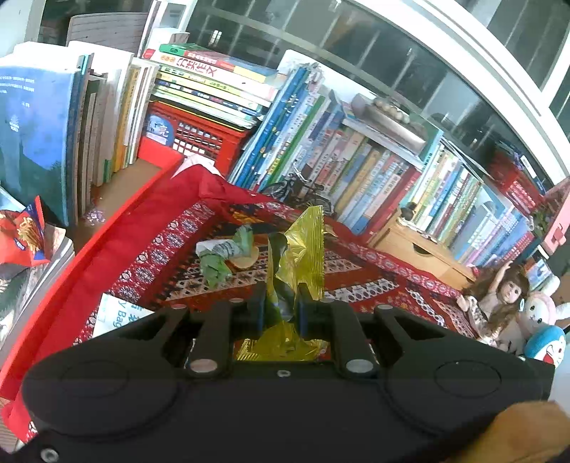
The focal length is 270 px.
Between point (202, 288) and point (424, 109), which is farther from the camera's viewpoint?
point (424, 109)

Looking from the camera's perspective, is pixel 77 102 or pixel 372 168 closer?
pixel 77 102

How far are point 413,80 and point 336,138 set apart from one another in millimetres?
393

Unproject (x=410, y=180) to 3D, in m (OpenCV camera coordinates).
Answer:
(0.279, -0.096, 0.533)

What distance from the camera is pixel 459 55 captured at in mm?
479

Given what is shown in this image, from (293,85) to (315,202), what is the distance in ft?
0.876

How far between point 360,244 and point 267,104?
1.275 ft

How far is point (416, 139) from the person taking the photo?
51.8 cm

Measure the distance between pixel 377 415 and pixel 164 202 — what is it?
434 millimetres

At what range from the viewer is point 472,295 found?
0.646 metres

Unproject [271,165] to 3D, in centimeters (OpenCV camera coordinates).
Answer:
(-2.5, -12.6, 55.9)

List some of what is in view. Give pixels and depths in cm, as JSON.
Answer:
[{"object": "crinkled yellow foil bag", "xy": [302, 249], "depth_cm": 14.9}]

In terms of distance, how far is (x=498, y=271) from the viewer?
0.589 meters

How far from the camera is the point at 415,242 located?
24.15 inches

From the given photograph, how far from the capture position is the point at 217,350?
65mm

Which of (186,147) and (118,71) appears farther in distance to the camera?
(186,147)

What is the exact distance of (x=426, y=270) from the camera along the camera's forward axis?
648 mm

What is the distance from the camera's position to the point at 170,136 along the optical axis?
51.0 cm
